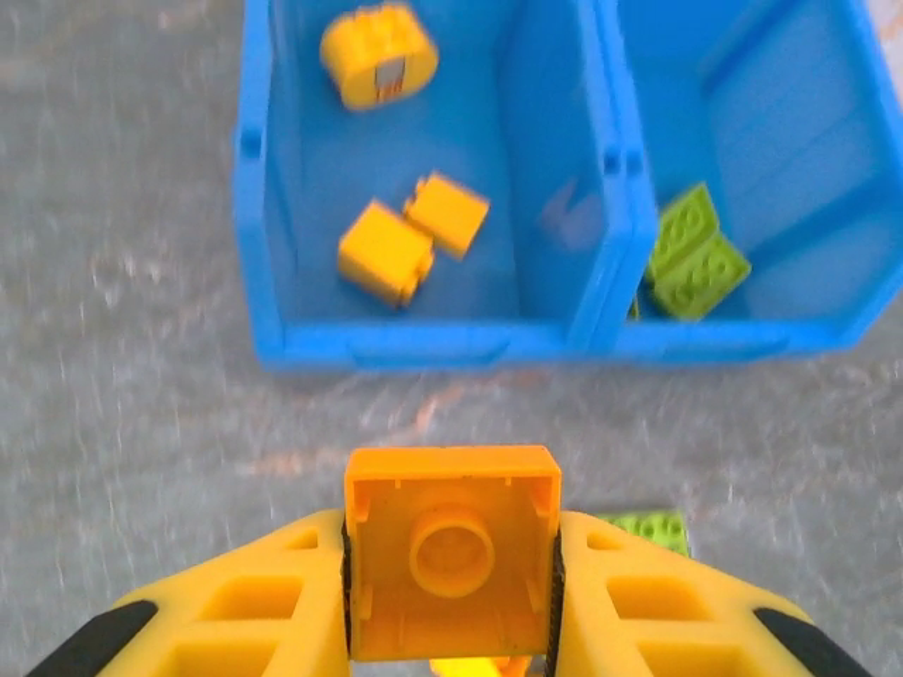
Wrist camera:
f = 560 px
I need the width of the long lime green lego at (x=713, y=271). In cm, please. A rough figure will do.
That'd be about 3 centimeters.
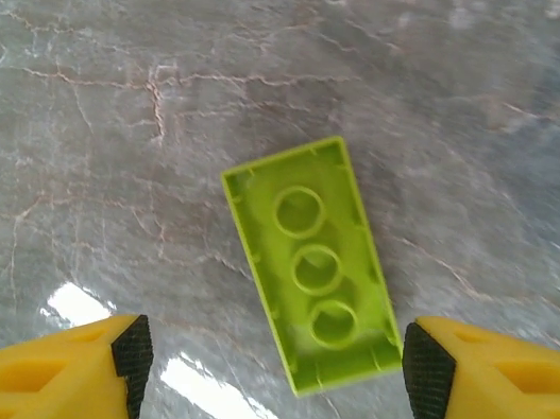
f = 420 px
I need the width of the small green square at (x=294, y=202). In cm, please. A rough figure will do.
That'd be about 3 centimeters.
